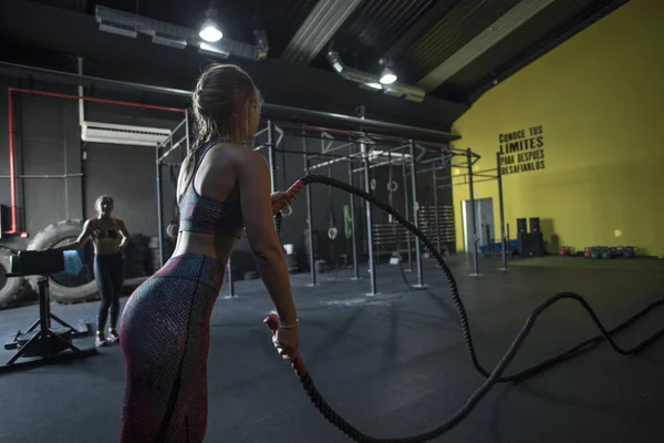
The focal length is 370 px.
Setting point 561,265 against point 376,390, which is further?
point 561,265

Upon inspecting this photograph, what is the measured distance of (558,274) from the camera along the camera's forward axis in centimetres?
620

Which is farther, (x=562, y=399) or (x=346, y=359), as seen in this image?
(x=346, y=359)

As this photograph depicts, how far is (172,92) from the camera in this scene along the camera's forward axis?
19.5ft

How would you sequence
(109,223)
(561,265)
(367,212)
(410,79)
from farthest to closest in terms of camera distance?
1. (410,79)
2. (561,265)
3. (367,212)
4. (109,223)

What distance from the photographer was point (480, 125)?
1068cm

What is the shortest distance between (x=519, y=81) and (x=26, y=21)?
1024 cm

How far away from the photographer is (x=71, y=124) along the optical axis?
19.5ft

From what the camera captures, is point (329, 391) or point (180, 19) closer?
point (329, 391)

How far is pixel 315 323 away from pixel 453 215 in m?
8.77

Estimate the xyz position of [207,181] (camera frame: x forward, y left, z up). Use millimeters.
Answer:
(914, 305, 99)

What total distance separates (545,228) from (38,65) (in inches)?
421

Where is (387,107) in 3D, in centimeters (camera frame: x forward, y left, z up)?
(904, -136, 275)

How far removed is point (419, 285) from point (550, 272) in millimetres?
2622

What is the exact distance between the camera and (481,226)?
10.6 m

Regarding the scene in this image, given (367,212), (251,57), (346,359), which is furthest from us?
(251,57)

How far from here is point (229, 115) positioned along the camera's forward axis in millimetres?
965

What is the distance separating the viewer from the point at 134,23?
501cm

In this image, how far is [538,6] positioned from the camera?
25.0 ft

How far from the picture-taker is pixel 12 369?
8.90ft

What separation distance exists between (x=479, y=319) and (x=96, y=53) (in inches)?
247

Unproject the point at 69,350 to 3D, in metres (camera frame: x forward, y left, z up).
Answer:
(3.05, 2.15, -1.05)

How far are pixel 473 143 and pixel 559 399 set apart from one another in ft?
32.8
